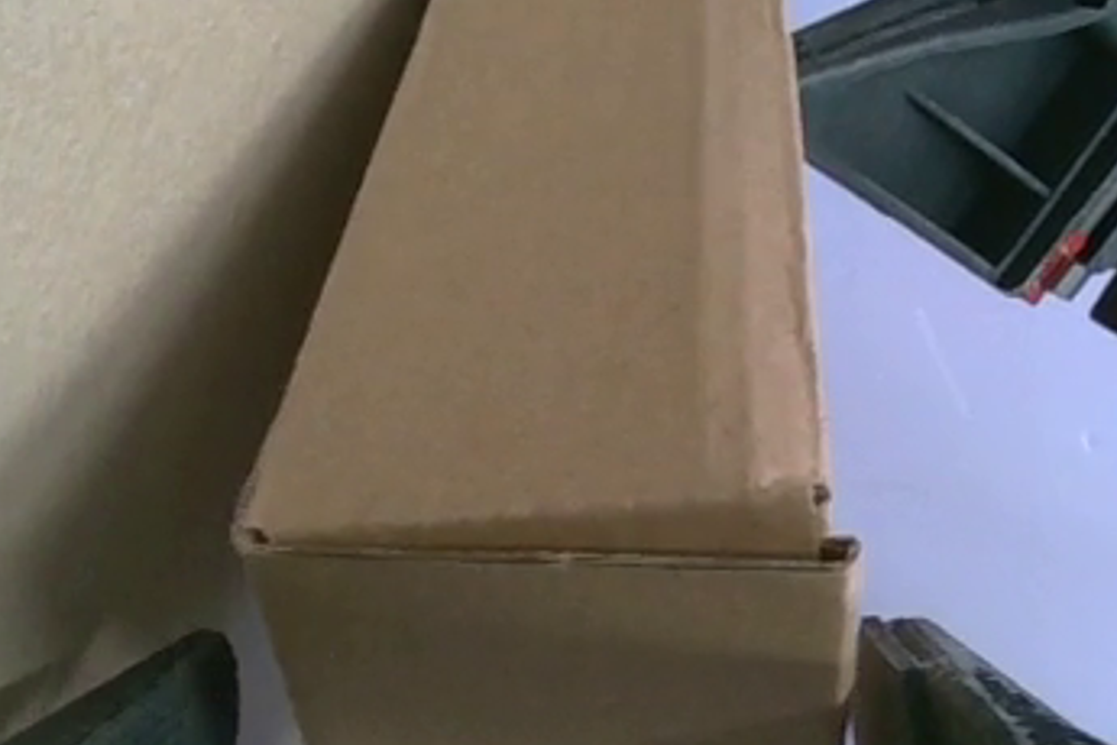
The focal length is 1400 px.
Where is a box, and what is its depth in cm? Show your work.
Location: (542, 552)
Endpoints: (255, 484), (824, 422)
Size in the image = sqrt((824 - 255)^2 + (484 - 422)^2) = 572 px
Physical size ≈ 4.9 cm
Depth = focal length * physical size / size in the image = 1400 * 4.9 / 572 = 12.0 cm
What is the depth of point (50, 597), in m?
0.15
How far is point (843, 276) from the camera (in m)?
0.71
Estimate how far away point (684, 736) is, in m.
0.12
